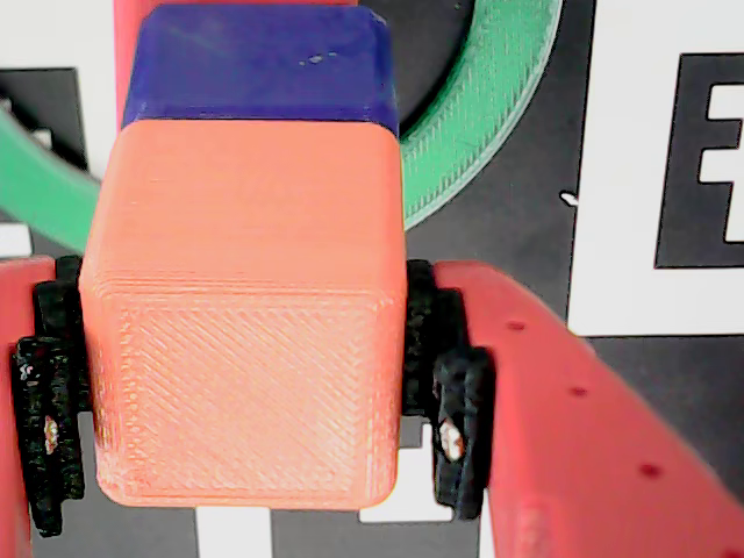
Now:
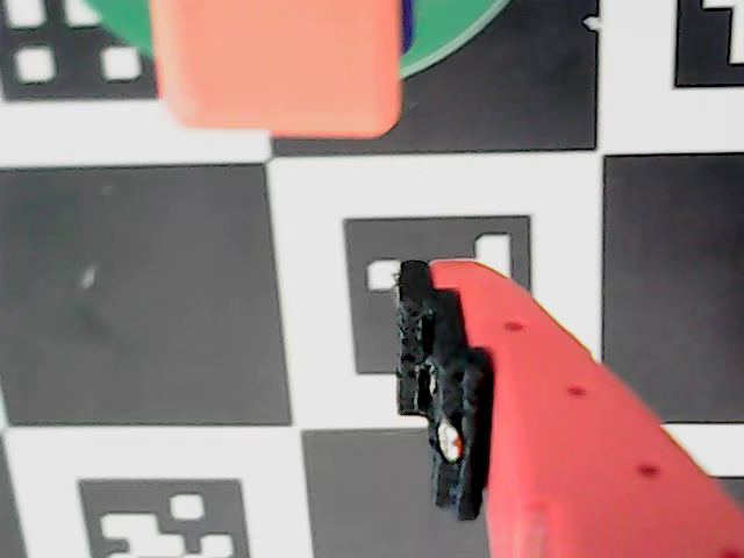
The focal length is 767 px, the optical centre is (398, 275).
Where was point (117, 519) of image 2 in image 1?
out of view
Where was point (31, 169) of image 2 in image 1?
out of view
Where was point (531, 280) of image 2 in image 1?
hidden
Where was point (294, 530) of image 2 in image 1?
out of view
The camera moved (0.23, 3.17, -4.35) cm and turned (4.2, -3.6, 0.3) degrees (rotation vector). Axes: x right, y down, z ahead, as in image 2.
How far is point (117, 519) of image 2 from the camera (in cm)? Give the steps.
Same point in image 1: out of view, so can't triangulate
Estimated depth ≈ 19.8 cm
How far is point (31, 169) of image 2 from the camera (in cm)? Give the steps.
Same point in image 1: out of view, so can't triangulate
Estimated depth ≈ 16.2 cm
